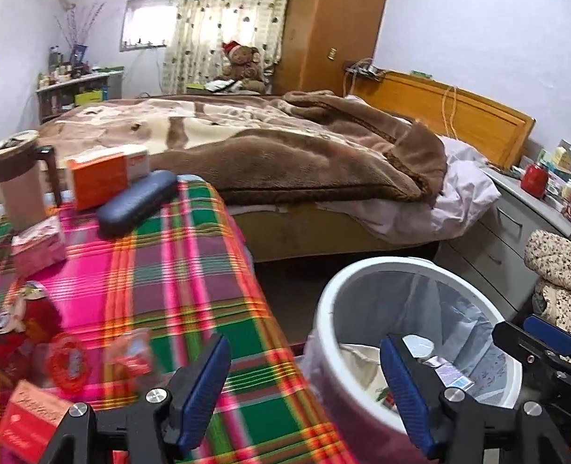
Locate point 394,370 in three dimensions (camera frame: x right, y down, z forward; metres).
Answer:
(0.039, 0.050, 0.090)

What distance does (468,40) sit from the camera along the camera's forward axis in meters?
1.06

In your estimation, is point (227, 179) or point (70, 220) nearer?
point (70, 220)

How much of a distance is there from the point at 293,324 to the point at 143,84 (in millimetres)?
2540

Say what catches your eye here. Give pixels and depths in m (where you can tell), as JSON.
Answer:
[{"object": "mug", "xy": [23, 182]}, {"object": "red box", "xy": [30, 422]}, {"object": "dark glasses case", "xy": [137, 201]}, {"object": "orange box", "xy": [107, 173], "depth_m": 0.354}, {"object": "plaid-covered table", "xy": [198, 271], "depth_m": 0.284}, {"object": "bed", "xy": [264, 145], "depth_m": 0.703}]

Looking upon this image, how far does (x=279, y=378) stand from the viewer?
0.20m

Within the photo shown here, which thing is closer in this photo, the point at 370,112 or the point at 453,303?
the point at 453,303

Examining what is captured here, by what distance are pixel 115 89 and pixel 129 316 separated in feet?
8.52

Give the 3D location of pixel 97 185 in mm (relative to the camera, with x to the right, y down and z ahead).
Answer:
(-270, -73, 346)

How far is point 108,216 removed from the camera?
313 millimetres

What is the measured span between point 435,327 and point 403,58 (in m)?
1.89

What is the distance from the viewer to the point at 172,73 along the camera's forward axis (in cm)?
216.8

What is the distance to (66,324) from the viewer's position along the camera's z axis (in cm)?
20.0

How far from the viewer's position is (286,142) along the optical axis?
0.78m

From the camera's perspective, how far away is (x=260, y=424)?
0.538ft

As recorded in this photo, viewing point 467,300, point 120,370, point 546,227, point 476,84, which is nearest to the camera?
point 120,370

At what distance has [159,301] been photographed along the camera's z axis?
9.59 inches

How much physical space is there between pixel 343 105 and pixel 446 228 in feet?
2.70
